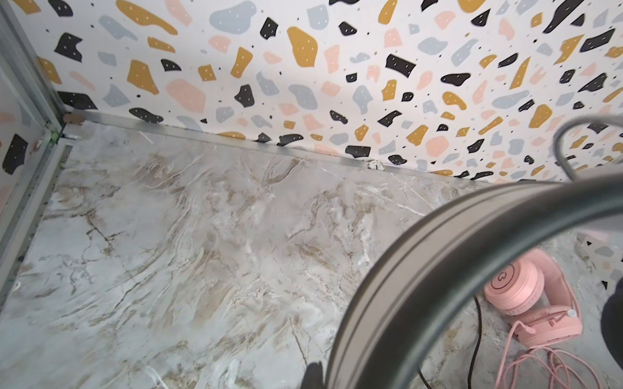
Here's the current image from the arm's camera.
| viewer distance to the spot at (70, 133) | 49.0 centimeters |
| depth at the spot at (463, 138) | 61.1 centimeters |
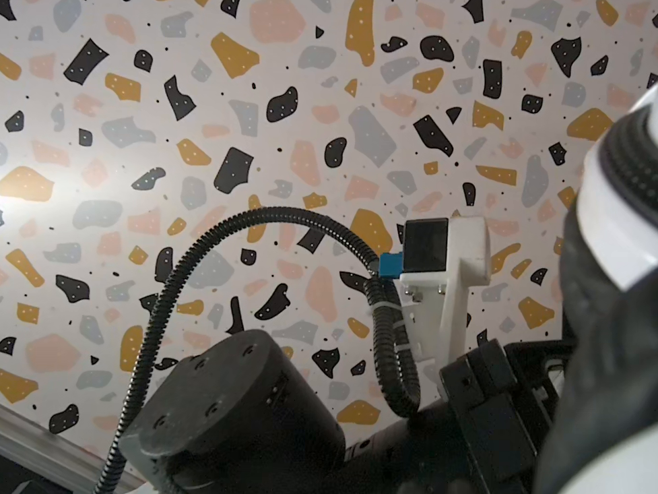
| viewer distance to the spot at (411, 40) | 54.2 centimeters |
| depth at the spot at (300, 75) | 57.4 centimeters |
